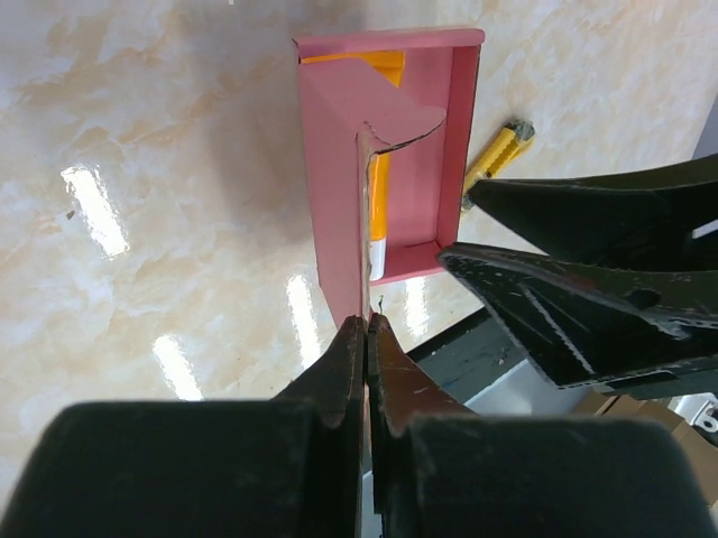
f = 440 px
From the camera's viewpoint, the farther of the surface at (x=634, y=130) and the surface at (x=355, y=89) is the surface at (x=634, y=130).
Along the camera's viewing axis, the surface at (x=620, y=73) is three hundred ninety-eight millimetres out.
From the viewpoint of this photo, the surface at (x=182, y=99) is two hundred millimetres away.
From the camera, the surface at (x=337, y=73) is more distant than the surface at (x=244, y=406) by one hundred twenty-seven millimetres.
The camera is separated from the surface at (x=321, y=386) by eighty-six millimetres.
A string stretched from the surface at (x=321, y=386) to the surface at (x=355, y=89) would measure one hundred three millimetres.
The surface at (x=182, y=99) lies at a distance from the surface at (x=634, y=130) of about four hundred sixty-one millimetres.
